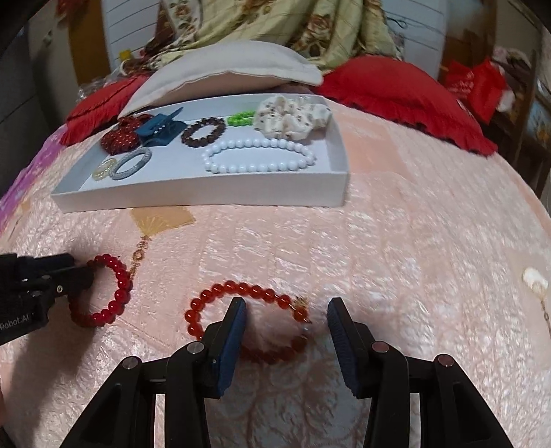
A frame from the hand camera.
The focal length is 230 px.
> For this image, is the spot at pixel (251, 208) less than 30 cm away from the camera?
yes
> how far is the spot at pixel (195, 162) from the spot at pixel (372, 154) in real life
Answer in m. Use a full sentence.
The estimated distance from the spot at pixel (195, 162) to the spot at pixel (372, 154) is 0.196 m.
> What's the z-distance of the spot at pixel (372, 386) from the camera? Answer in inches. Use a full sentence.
The spot at pixel (372, 386) has a depth from the camera of 2.2 in.
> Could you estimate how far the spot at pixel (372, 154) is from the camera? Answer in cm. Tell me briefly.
The spot at pixel (372, 154) sits 23.4 cm from the camera.
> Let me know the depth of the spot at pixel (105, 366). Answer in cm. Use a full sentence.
The spot at pixel (105, 366) lies at roughly 9.2 cm from the camera.
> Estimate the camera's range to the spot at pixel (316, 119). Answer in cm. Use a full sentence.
Along the camera's viewing axis, the spot at pixel (316, 119) is 22.7 cm out.
